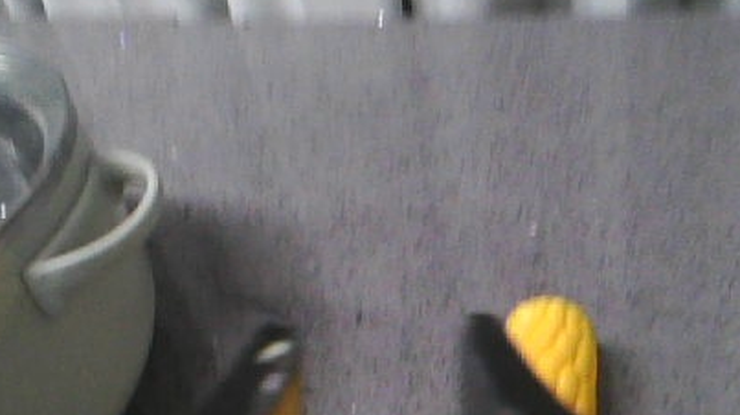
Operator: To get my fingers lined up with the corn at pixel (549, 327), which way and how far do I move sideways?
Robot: right by 7.3 centimetres
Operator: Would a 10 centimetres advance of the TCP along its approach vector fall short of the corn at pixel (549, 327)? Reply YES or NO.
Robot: YES
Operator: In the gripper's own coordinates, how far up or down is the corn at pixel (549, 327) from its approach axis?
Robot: down by 13.4 centimetres
